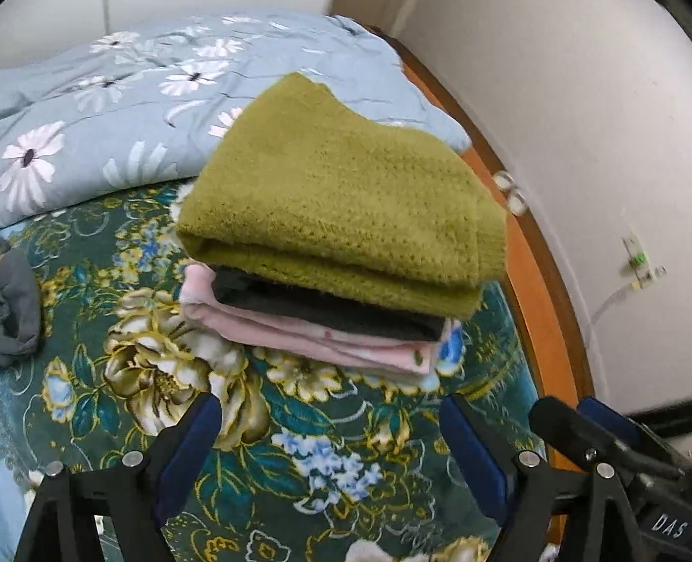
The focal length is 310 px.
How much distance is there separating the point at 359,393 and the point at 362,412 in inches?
0.99

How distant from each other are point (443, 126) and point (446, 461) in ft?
1.85

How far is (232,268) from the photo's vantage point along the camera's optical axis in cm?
23.4

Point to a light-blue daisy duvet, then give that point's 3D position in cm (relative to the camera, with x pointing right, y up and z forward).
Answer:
(132, 108), at (-37.3, 33.7, 38.2)

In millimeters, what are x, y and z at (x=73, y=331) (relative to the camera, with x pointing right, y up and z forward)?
(-374, -53, 285)

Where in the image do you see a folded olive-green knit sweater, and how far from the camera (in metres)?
(340,211), 0.213 metres

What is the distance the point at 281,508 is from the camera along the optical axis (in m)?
0.27

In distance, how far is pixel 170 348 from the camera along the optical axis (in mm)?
320

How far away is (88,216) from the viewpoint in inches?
13.98

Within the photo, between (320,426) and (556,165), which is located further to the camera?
(556,165)

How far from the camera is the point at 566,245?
4.111ft

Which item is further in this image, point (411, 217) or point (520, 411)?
point (520, 411)

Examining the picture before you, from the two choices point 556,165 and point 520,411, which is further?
point 556,165

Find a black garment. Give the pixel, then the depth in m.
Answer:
(330, 310), 0.274 m

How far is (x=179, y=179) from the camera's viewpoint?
422mm

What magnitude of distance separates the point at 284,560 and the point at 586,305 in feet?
5.35

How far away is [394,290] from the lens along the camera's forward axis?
9.45 inches

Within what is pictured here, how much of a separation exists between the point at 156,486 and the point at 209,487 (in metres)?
0.30

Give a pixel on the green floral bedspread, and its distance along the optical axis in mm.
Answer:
[310,469], 303 mm

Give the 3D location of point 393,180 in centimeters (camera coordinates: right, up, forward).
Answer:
(4.1, 8.8, 25.0)

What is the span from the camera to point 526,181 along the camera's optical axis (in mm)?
1410
